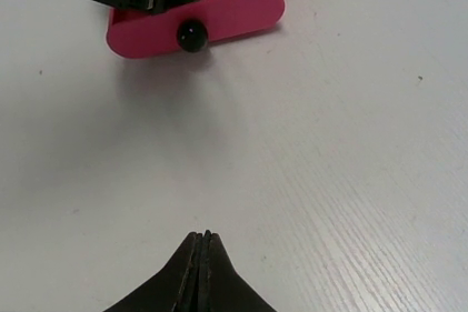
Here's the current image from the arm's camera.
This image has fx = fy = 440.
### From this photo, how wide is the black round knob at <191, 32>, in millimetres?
28 millimetres.

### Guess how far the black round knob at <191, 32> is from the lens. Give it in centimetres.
40.5 centimetres.

